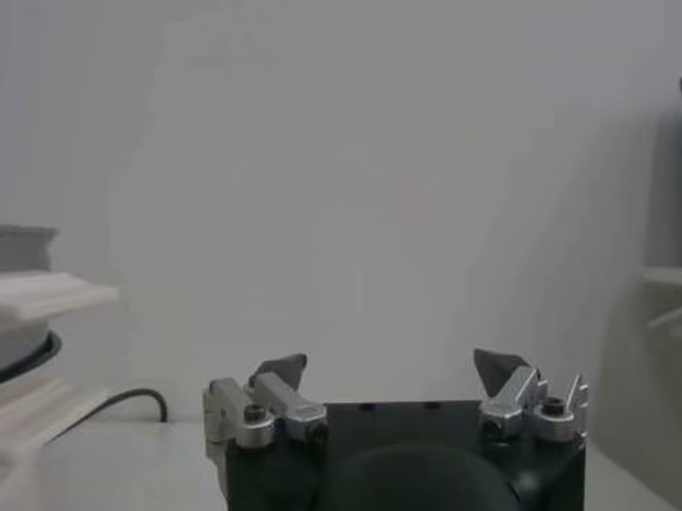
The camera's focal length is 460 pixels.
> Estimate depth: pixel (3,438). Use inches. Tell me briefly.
Seen from the camera, pixel (3,438) lies at a depth of 7.7 in.
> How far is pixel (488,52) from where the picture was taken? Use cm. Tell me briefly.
From the lens, pixel (488,52) is about 56.4 cm away.
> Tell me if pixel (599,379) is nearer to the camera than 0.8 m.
yes
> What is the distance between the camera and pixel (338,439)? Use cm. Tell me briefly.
The camera sees pixel (338,439) at a depth of 14.6 cm.
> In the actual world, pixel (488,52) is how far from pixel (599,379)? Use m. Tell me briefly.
The vector from pixel (488,52) to pixel (599,379) has a length of 0.450 m.
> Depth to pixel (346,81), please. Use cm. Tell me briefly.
Relative to the camera, pixel (346,81) sits at a depth of 55.5 cm.
